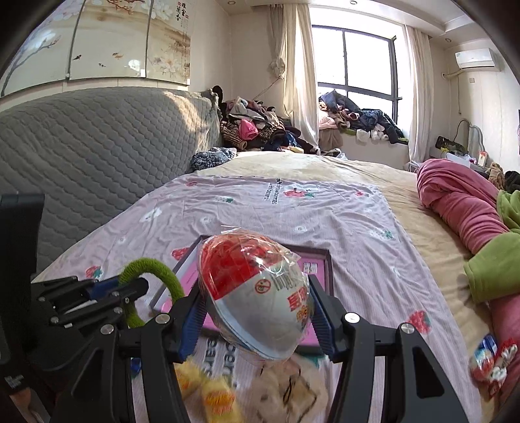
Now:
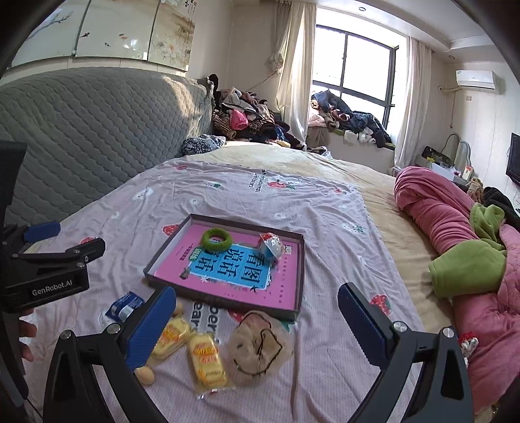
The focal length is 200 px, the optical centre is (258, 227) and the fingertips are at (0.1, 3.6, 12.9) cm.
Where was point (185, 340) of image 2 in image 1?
[196, 386]
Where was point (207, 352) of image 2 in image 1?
[222, 401]
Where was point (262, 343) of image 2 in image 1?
[290, 390]
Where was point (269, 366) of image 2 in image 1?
[301, 419]
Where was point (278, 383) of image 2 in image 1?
out of view
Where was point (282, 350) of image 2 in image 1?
[317, 401]
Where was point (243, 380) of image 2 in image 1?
out of view
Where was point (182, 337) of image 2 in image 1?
[193, 384]
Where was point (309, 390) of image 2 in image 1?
out of view
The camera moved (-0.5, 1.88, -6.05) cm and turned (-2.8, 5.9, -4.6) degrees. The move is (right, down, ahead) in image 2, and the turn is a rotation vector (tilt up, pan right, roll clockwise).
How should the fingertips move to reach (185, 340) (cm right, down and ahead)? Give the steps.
Same point in image 1: (196, 386)
Lens distortion: too large to triangulate
Depth ~ 25.5 cm
Right of the camera ~ -11.0 cm
Down from the camera ~ 17.2 cm
From the fingertips = (right, down, depth) - fingertips = (-11.0, 17.2, 25.5) - (0.1, 3.6, 12.9) = (-11.1, 13.6, 12.6) cm
Would closing now pinch that exact spot? no
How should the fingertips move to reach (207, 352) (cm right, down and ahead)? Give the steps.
Same point in image 1: (222, 401)
Lens distortion: too large to triangulate
Depth ~ 22.8 cm
Right of the camera ~ -6.9 cm
Down from the camera ~ 17.0 cm
From the fingertips = (right, down, depth) - fingertips = (-6.9, 17.0, 22.8) - (0.1, 3.6, 12.9) = (-7.0, 13.4, 9.9) cm
Would closing now pinch that exact spot? no
